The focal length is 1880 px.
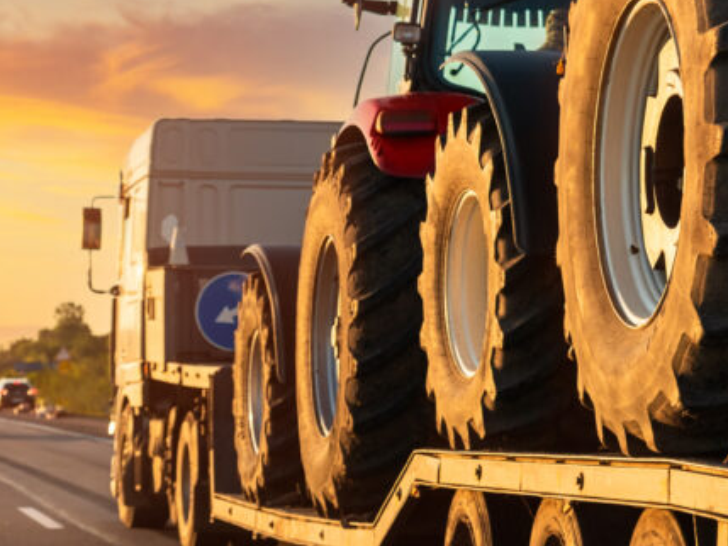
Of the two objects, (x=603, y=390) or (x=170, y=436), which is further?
(x=170, y=436)

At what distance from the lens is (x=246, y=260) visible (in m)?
13.4

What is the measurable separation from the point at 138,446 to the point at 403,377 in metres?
8.32

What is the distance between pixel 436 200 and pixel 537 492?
1.85 metres

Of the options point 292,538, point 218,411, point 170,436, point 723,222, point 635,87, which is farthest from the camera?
point 170,436

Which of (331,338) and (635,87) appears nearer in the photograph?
(635,87)

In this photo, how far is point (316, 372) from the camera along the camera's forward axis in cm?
1070

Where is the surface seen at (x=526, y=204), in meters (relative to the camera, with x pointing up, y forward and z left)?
(0.26, 7.18, -0.62)

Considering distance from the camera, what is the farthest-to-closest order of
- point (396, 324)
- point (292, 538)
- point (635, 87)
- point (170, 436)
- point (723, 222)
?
point (170, 436)
point (292, 538)
point (396, 324)
point (635, 87)
point (723, 222)

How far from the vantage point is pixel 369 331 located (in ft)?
30.3

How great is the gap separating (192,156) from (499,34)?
24.1ft

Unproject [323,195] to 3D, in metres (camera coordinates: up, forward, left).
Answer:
(0.42, 10.20, 0.22)

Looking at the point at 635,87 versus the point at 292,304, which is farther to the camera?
the point at 292,304

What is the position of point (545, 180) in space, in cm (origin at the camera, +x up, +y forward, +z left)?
(36, 723, -70)

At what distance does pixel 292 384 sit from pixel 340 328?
6.72ft

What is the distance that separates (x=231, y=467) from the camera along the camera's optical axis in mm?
13566

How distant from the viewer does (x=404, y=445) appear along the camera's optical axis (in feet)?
31.0

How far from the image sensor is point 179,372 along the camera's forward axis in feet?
48.9

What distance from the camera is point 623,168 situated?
630 centimetres

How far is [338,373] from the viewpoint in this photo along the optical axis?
9869 millimetres

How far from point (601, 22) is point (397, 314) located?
3253 millimetres

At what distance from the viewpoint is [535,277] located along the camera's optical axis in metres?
7.22

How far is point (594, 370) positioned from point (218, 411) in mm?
7587
